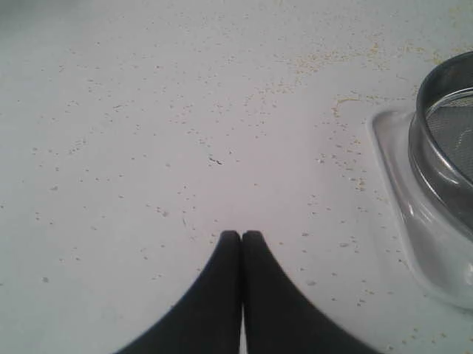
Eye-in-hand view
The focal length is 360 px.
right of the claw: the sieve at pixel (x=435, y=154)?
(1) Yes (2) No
1
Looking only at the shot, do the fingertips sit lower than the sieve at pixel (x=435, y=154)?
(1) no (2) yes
2
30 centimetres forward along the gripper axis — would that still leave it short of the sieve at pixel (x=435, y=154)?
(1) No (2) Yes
1
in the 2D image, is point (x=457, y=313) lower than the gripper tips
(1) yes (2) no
1
